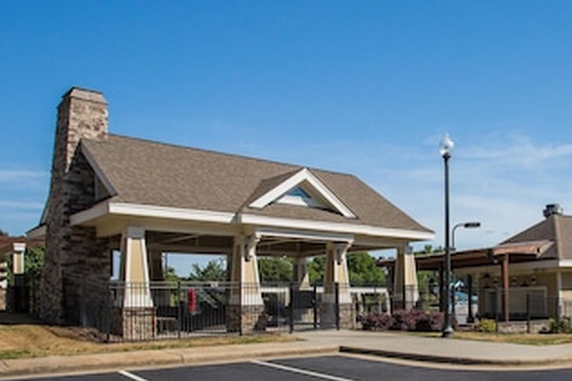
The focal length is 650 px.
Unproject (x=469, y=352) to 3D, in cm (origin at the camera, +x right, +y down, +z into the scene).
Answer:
(431, 384, 1457)

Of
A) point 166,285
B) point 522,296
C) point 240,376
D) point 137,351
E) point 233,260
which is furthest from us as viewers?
point 522,296

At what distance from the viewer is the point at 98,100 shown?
26943 millimetres

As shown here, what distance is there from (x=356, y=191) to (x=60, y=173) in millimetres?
12517

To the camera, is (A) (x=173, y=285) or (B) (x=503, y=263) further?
(B) (x=503, y=263)

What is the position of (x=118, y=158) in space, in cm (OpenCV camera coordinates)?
(-595, -110, 2507)

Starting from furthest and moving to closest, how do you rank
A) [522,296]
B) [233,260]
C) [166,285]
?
[522,296]
[233,260]
[166,285]

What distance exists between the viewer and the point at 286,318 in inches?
1062

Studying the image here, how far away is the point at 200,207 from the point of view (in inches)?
916

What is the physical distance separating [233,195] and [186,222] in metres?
2.52

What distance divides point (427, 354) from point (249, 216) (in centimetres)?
1062

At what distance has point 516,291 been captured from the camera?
101 feet

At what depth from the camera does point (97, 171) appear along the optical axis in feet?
78.1

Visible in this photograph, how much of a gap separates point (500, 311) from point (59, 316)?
19.3 m

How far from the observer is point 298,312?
26546mm

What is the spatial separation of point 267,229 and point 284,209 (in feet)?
3.93

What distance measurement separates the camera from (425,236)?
28.1 meters

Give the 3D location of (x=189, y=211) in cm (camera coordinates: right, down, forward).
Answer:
(-318, 76, 2288)

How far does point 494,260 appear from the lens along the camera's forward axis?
2753 centimetres

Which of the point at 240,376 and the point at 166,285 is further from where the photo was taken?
the point at 166,285

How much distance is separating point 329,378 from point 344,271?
14.5 m

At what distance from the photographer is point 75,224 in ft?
82.7

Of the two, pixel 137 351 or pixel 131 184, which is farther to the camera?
pixel 131 184
